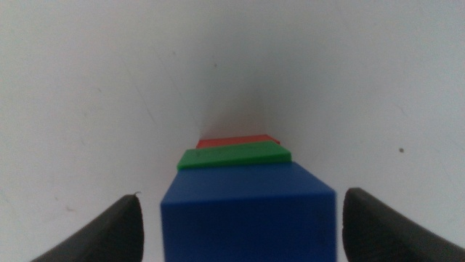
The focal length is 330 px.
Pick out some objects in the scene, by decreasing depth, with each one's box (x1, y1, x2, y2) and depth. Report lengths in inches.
red block: [196, 135, 280, 148], 8.5 in
green block: [177, 141, 291, 170], 7.1 in
blue block: [161, 162, 336, 262], 4.7 in

